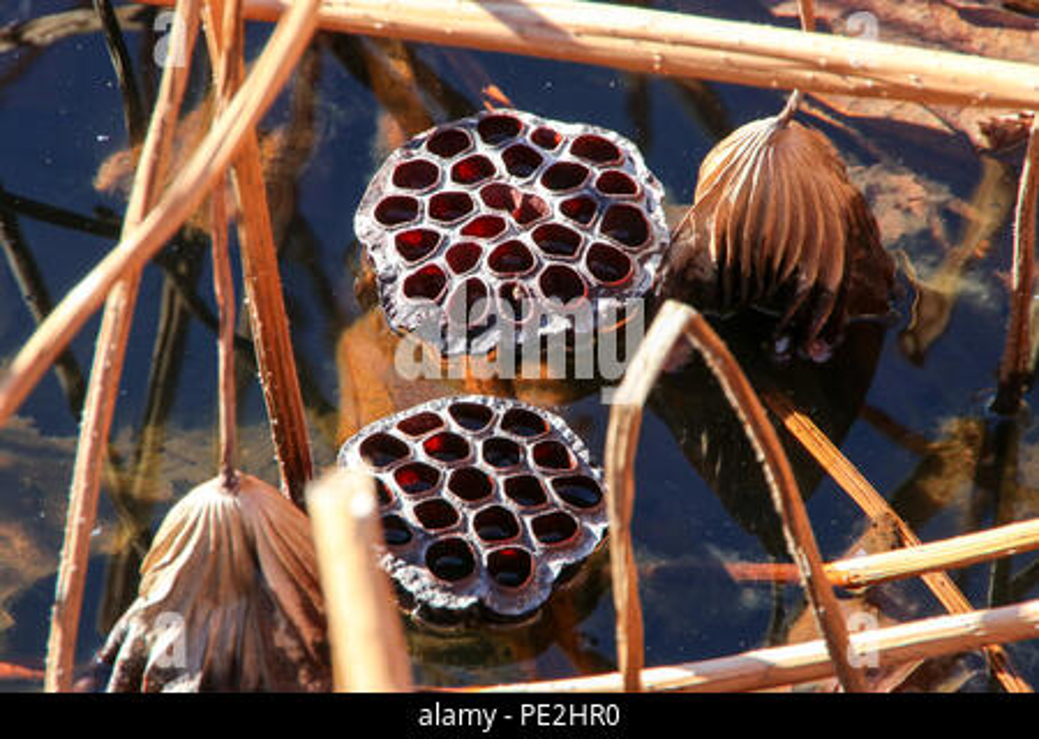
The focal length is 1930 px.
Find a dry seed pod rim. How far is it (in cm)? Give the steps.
Pixel: (525, 185)
Endpoints: (361, 241), (663, 213)
Size in pixels = √((663 − 361)² + (241 − 213)²) = 303 px
True size ≈ 9.8 cm
Distance = focal length × true size ÷ size in pixels = 1930 × 9.8 ÷ 303 = 62.4 cm
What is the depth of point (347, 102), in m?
0.701
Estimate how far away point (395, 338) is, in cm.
63.1
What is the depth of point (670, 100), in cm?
70.3
